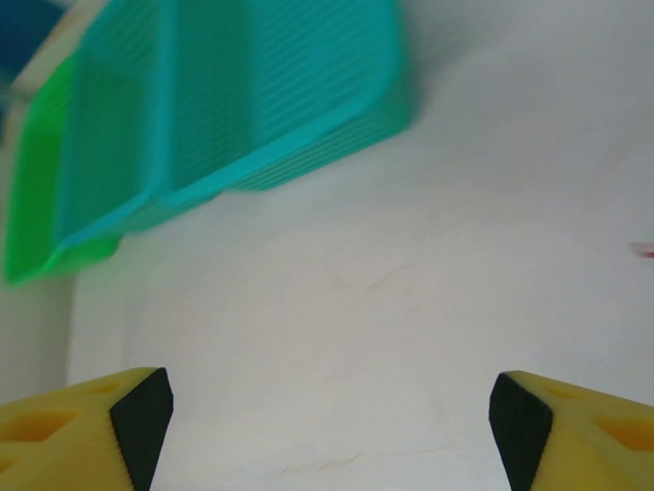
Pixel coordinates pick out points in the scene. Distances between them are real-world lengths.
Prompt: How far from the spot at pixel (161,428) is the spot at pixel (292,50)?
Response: Approx. 446 mm

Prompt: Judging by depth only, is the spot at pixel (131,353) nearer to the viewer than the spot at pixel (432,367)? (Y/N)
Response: N

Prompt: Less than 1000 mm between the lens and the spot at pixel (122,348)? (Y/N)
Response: Y

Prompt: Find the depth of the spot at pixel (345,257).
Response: Approx. 365 mm

